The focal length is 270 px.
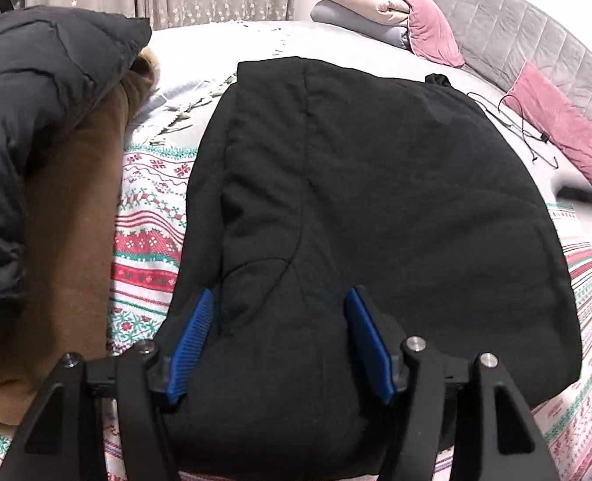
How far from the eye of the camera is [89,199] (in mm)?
124

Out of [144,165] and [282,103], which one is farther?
[144,165]

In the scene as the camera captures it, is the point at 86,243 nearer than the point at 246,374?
No

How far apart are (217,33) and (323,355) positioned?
2.924 ft

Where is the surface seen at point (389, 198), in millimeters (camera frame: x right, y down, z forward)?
(51, -22, 140)

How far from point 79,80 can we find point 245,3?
2220 millimetres

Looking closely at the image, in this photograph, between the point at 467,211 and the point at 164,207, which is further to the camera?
the point at 164,207

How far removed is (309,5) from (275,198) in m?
2.385

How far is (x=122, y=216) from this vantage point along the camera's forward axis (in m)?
0.178

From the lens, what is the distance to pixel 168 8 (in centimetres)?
113.0

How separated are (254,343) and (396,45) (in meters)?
1.402

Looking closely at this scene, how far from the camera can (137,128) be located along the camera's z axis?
0.253 meters

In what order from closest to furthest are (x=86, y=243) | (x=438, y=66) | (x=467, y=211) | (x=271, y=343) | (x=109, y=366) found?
(x=109, y=366) → (x=271, y=343) → (x=86, y=243) → (x=467, y=211) → (x=438, y=66)

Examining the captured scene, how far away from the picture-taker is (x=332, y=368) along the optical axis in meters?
0.082

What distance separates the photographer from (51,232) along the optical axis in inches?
3.40

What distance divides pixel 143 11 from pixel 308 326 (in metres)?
2.027

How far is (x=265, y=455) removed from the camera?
58 millimetres

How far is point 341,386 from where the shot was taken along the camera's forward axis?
0.077m

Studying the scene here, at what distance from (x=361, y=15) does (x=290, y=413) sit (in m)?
1.477

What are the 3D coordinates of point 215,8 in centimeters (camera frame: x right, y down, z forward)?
(-55.7, -168.0, 135.7)

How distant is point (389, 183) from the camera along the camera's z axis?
144 millimetres

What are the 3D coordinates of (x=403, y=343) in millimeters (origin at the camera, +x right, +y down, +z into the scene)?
(33, 31, 72)

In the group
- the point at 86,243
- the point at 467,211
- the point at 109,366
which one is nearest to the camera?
the point at 109,366
